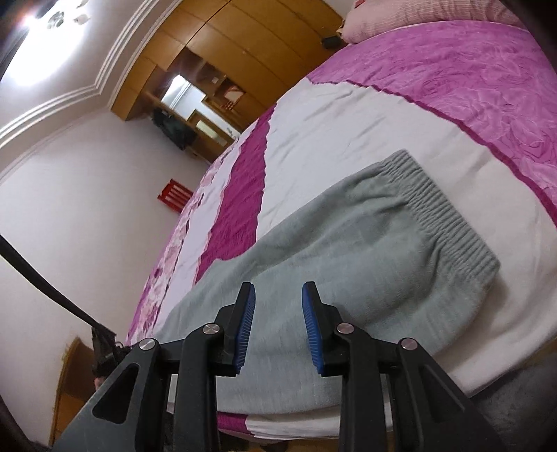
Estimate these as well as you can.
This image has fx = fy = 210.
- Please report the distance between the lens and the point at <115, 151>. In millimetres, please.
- ~2042 millimetres.
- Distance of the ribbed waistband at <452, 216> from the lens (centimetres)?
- ~10.8 centimetres.
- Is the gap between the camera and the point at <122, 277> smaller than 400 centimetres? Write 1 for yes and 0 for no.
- 1
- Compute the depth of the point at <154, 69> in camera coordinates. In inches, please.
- ~75.3 inches.
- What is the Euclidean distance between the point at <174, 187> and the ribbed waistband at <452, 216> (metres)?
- ~2.808 metres.
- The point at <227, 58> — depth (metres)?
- ~1.971 metres.
